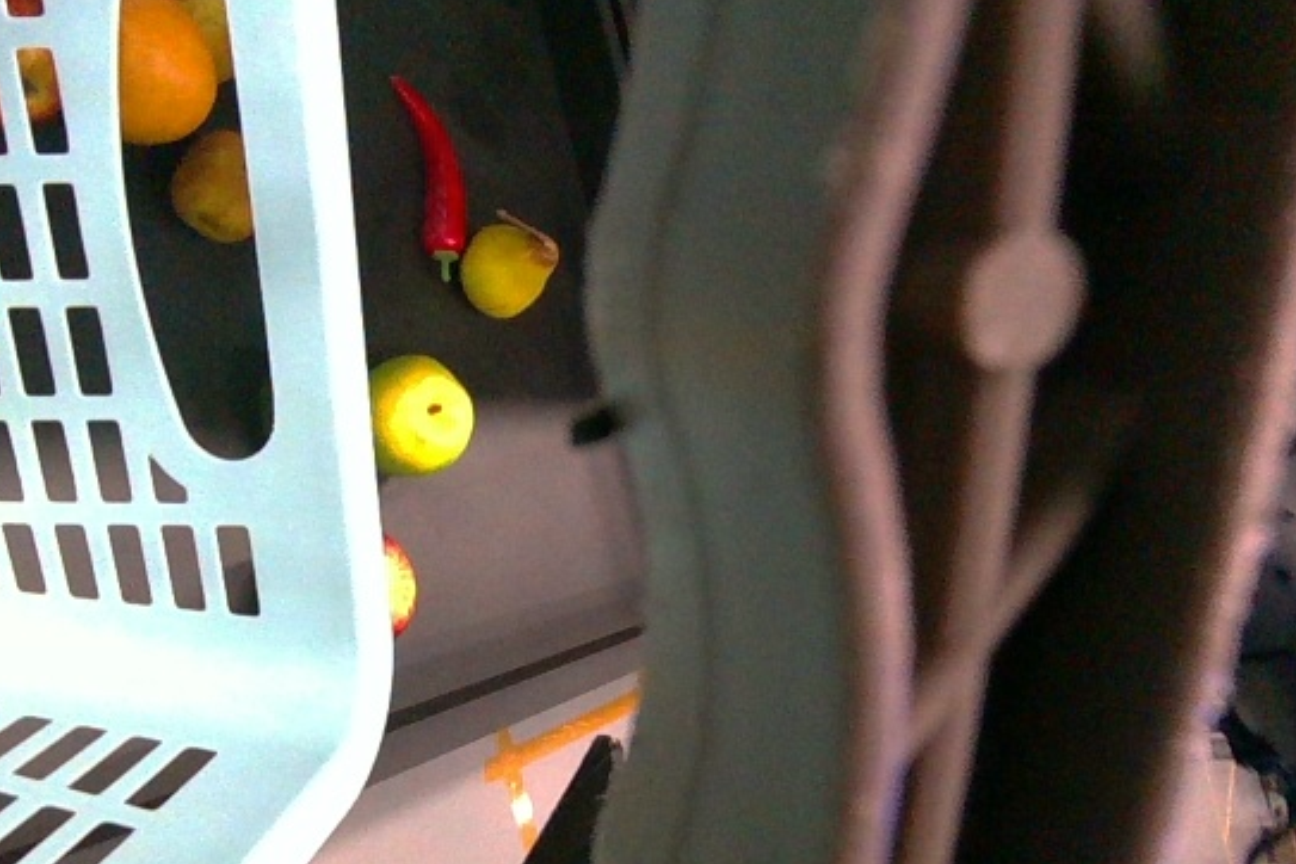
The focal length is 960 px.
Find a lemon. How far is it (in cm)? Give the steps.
Location: (423, 406)
Endpoints: (422, 356), (422, 473)
Span in pixels = 473 − 356 = 117 px
Real span ≈ 7.8 cm
Depth = focal length × real span / span in pixels = 960 × 7.8 / 117 = 64.0 cm
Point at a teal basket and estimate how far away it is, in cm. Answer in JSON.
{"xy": [106, 638], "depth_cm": 25.8}
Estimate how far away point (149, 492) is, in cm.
26.8
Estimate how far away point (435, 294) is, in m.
0.719
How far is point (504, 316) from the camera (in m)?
0.738
